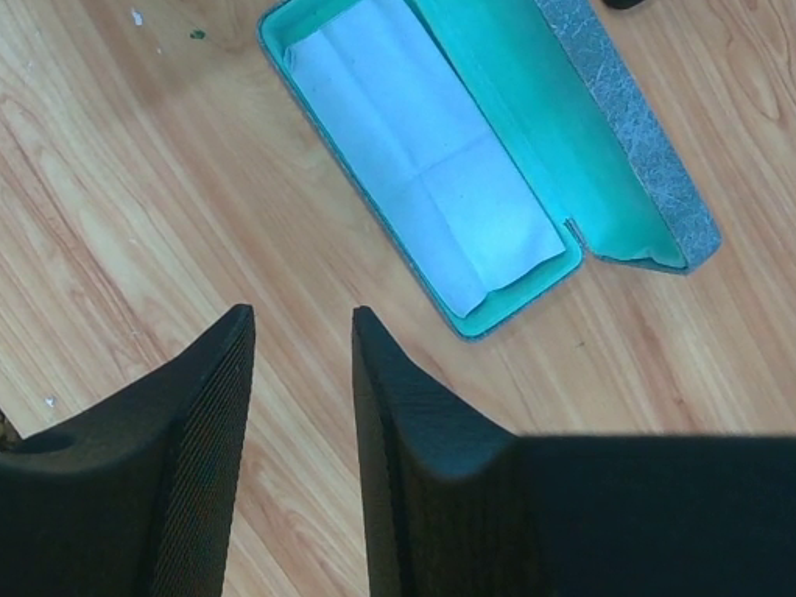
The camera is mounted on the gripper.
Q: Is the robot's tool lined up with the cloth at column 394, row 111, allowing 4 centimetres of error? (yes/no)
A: no
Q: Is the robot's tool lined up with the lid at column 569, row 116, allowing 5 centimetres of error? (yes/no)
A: no
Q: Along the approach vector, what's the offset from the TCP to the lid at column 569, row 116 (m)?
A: 0.103 metres
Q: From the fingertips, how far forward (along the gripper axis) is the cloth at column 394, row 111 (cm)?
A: 13.8 centimetres
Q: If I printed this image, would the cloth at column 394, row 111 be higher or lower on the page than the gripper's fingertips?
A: higher
